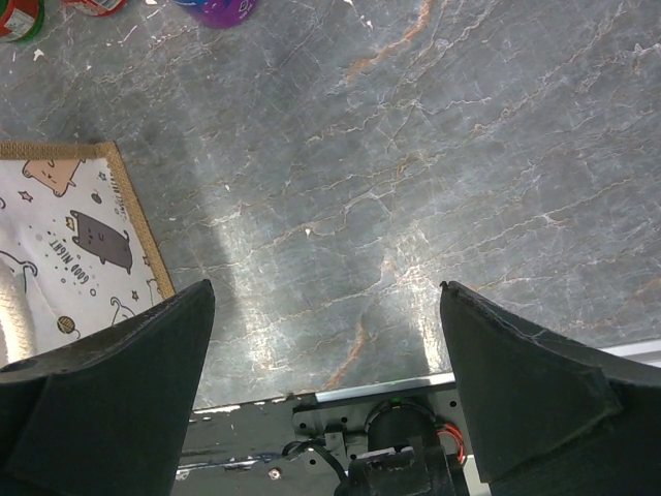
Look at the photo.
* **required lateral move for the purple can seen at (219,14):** left
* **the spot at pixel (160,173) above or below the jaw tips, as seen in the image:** above
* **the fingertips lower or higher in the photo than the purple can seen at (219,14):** lower
